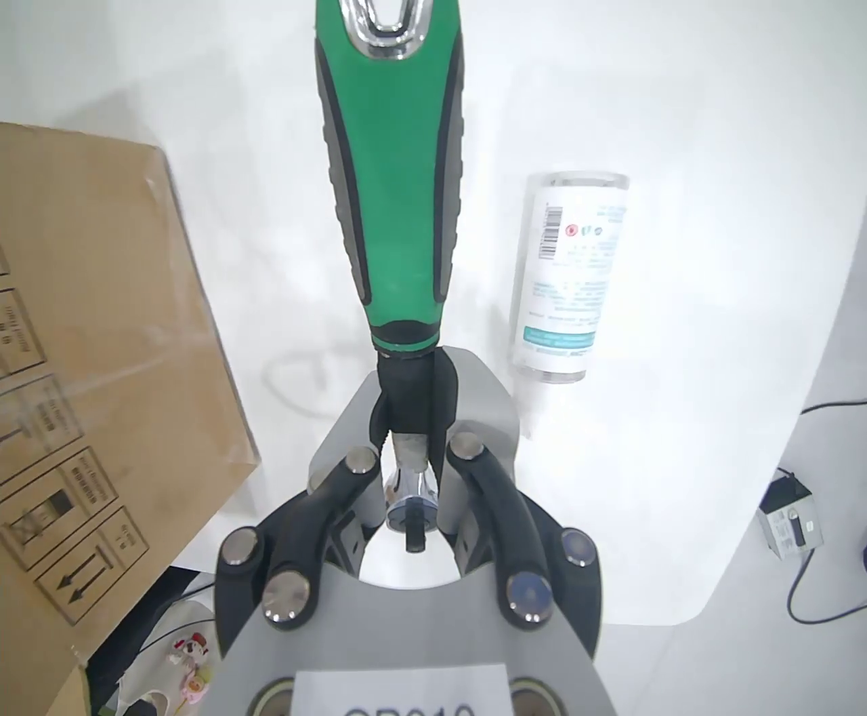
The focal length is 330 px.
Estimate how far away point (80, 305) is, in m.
0.152
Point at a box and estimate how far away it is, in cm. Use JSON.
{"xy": [102, 339], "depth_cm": 16.4}
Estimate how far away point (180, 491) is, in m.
0.213
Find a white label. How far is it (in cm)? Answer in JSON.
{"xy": [569, 278], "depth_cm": 14.5}
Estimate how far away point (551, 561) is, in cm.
6.7
